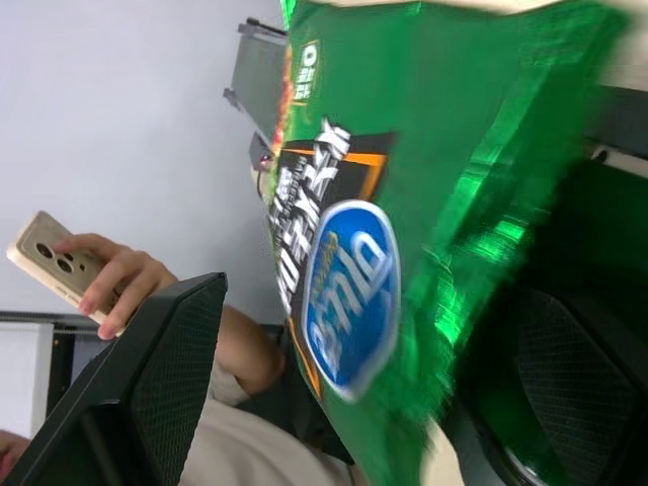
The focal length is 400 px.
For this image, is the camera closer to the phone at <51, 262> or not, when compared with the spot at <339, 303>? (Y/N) N
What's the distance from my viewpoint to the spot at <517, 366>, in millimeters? 88
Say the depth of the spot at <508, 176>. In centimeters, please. 6.6
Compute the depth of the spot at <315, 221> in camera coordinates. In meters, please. 0.131
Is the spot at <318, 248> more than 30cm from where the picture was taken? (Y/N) N
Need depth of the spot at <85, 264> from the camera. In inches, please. 13.9
